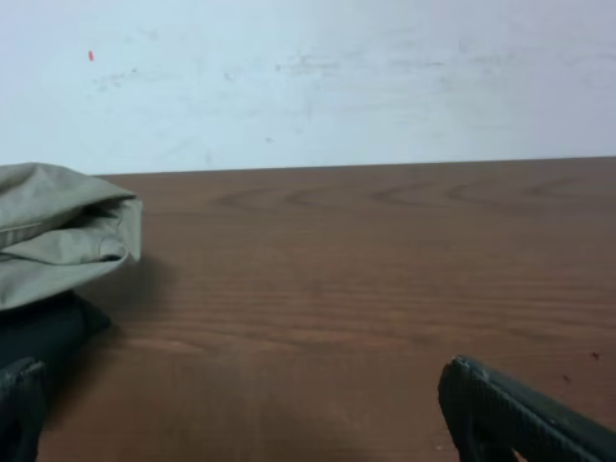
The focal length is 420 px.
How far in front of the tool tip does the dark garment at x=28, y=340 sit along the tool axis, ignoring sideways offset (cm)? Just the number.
11.2
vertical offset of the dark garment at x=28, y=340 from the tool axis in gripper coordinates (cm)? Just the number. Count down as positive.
8.6
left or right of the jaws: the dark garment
left
